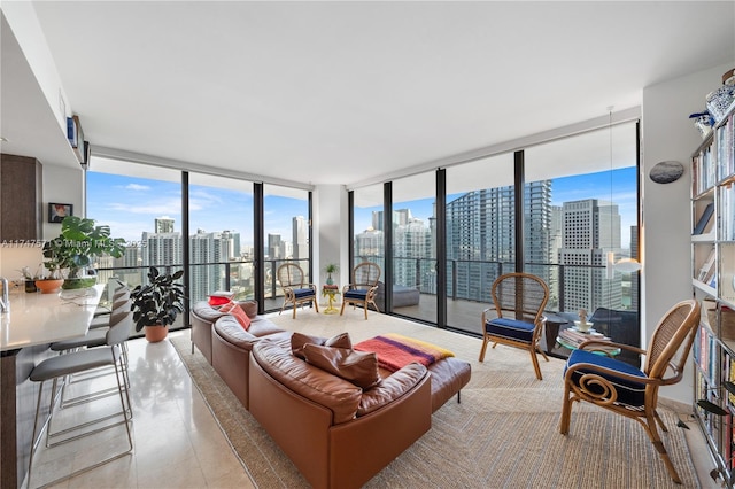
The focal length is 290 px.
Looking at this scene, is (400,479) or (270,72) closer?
(400,479)

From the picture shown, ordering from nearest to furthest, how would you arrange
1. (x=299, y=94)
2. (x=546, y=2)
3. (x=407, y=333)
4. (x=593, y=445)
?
1. (x=546, y=2)
2. (x=593, y=445)
3. (x=299, y=94)
4. (x=407, y=333)

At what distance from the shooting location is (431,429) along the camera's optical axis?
2143 mm

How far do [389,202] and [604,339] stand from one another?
12.9ft

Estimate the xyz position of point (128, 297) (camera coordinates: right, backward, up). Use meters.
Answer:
(-2.25, -2.68, -0.50)

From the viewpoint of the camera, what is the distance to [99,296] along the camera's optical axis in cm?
267

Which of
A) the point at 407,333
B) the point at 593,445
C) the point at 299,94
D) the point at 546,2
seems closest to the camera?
the point at 546,2

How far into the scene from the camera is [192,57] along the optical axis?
2.06m

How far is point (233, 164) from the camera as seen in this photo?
482 cm

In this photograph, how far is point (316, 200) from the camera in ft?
21.5

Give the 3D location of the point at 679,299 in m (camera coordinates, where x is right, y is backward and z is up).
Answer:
(2.60, -2.38, -0.46)

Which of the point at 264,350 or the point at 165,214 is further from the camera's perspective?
the point at 165,214

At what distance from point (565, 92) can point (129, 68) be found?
3638 millimetres

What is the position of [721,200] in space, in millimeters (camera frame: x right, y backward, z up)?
(2191, -1763, 273)

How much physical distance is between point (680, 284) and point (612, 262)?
1.55 ft

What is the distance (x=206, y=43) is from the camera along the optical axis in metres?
1.92

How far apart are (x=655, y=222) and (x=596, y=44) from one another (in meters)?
1.61

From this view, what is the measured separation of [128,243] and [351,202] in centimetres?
405

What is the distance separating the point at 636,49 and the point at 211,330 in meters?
4.11

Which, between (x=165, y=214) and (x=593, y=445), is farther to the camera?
(x=165, y=214)

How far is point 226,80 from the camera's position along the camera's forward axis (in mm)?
2357

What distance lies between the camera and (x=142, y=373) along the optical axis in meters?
3.04

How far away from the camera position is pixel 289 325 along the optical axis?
4.89 metres
